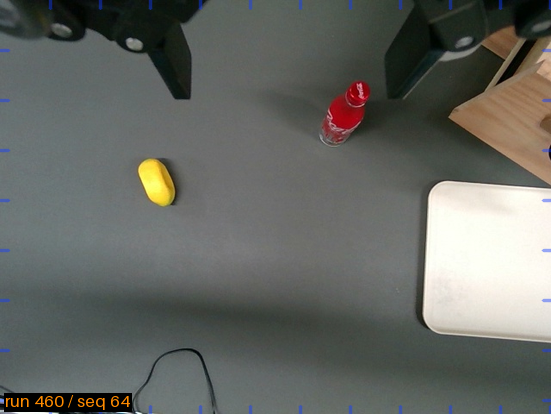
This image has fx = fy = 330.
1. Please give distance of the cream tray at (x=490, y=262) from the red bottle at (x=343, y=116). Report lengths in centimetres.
38.8 centimetres.
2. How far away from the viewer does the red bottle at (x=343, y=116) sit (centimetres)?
48.1 centimetres.
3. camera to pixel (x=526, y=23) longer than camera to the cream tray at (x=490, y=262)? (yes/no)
No.
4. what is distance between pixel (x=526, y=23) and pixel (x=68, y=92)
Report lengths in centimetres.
72.3 centimetres.
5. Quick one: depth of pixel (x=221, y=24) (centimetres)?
62.7 centimetres.
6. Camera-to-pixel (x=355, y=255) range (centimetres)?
59.8 centimetres.
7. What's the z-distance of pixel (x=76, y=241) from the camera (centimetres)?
60.9 centimetres.
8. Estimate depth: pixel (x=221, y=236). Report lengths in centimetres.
60.4 centimetres.
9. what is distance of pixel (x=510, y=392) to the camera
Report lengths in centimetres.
57.9 centimetres.
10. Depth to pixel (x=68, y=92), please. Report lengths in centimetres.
62.6 centimetres.
